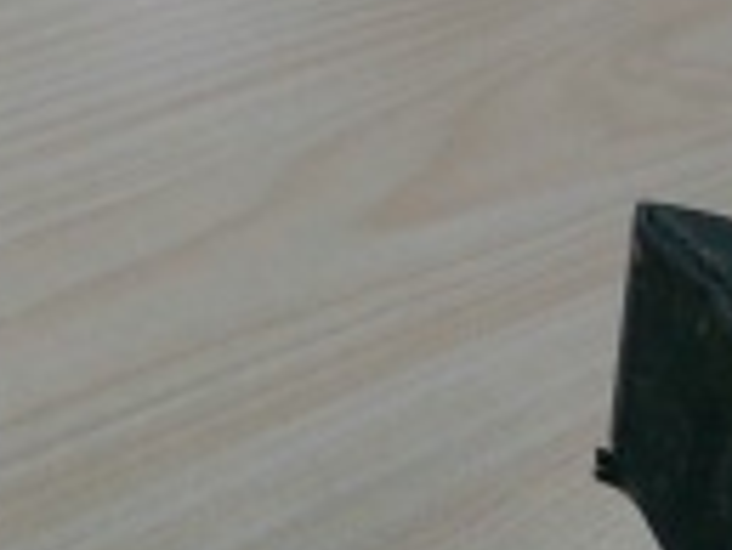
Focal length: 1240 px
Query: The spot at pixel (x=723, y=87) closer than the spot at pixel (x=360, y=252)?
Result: no
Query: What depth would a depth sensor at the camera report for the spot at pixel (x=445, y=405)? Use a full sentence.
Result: The distance between the camera and the spot at pixel (x=445, y=405) comes out to 179mm.
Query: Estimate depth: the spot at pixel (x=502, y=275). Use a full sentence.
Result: Along the camera's viewing axis, the spot at pixel (x=502, y=275) is 203mm out.
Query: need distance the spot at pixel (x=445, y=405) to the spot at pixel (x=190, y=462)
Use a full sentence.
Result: The spot at pixel (x=445, y=405) and the spot at pixel (x=190, y=462) sit about 38mm from each other.
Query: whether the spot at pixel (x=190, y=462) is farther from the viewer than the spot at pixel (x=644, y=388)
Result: yes
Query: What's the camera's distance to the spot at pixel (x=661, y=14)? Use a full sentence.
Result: Relative to the camera, the spot at pixel (x=661, y=14) sits at a depth of 281mm.
